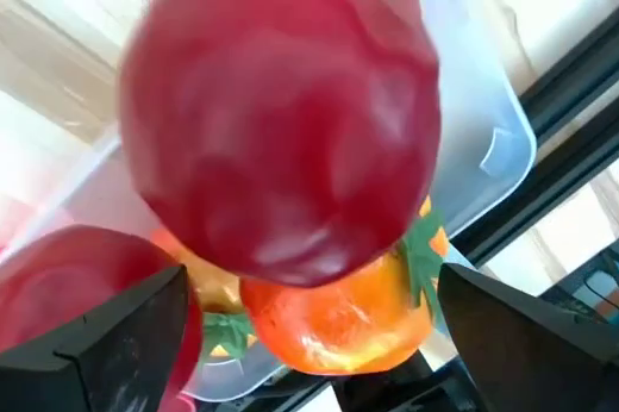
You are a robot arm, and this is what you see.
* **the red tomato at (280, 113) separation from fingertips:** 54 mm.
